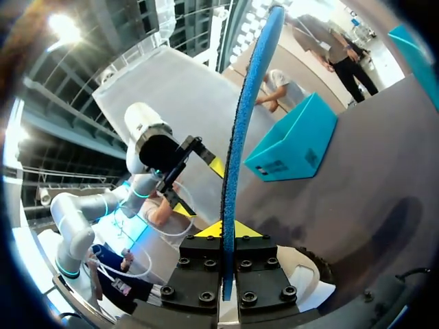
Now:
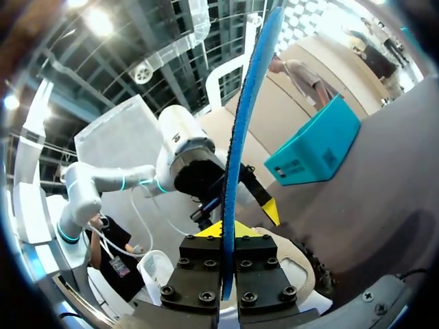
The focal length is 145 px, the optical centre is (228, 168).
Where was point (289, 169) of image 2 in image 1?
[272, 168]
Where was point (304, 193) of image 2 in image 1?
[290, 190]
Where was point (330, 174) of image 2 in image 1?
[313, 172]
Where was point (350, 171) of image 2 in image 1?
[332, 169]
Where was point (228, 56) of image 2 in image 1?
[193, 52]
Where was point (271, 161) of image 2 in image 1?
[252, 161]
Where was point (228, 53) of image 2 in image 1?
[193, 48]
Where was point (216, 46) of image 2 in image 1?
[181, 43]
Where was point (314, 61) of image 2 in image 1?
[283, 51]
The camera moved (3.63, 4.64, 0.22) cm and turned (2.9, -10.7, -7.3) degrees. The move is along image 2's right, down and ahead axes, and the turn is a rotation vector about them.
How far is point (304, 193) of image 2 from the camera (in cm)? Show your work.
Same point in image 1: (290, 190)
Lens distortion: too large to triangulate
Depth: about 37.9 cm
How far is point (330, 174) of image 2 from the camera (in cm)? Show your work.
Same point in image 1: (313, 172)
Lens distortion: too large to triangulate
Depth: about 30.8 cm
